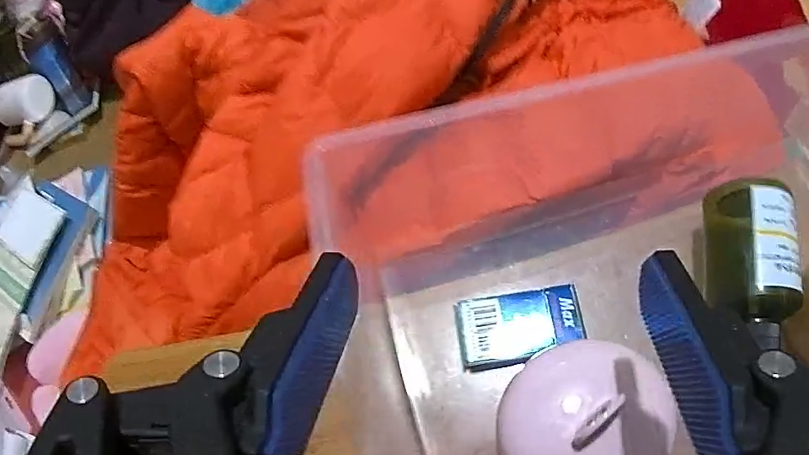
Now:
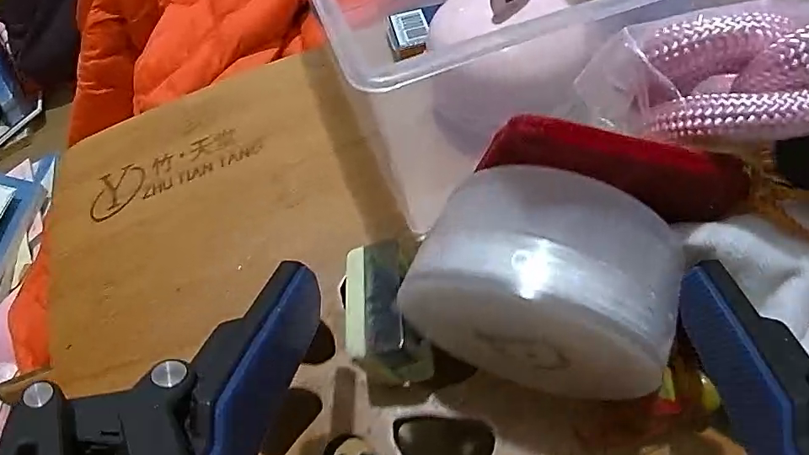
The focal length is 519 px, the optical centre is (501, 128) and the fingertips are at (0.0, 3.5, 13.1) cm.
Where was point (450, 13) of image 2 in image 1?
[525, 414]
